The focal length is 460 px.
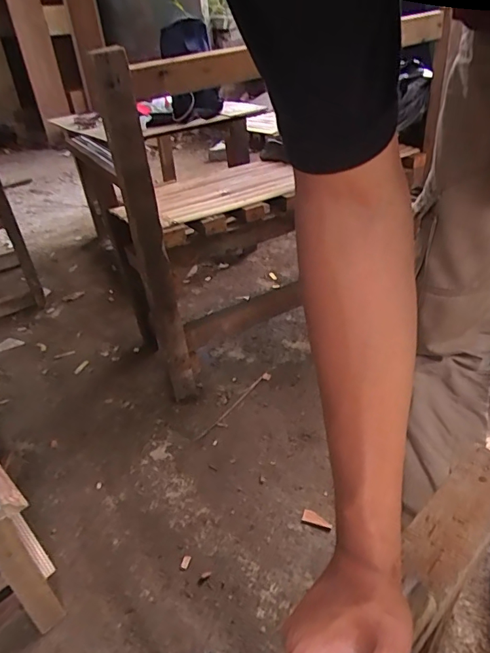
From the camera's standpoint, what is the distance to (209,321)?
118.4 cm

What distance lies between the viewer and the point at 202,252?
42.52 inches

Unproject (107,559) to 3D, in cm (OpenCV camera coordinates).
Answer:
(-26.1, 44.4, 87.0)

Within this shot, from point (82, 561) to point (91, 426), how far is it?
359 mm

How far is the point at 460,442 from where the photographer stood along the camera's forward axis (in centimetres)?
68.1

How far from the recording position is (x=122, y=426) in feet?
3.78

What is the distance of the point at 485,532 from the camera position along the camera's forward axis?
0.41 meters

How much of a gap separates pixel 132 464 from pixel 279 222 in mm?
670

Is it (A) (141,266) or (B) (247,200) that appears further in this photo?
(B) (247,200)

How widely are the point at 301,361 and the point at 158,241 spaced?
0.55 metres

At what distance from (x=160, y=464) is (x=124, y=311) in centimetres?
65.9

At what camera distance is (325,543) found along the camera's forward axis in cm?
84.7

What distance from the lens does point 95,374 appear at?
1.34 m

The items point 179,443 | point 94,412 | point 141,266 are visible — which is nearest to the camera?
point 141,266

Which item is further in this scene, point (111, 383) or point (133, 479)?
point (111, 383)

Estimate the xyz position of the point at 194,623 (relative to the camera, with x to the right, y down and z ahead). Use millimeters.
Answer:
(-85, 496, 763)

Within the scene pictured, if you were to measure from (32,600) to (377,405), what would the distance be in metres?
0.71

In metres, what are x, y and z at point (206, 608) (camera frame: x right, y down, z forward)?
(-0.067, 0.483, 0.782)

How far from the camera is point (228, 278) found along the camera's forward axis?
5.741 ft

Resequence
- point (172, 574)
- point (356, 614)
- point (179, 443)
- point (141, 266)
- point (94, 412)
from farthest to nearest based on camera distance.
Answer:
point (94, 412), point (179, 443), point (141, 266), point (172, 574), point (356, 614)

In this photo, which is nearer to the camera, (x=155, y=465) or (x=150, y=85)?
(x=150, y=85)

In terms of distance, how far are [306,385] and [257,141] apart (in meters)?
1.28

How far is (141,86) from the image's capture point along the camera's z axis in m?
0.84
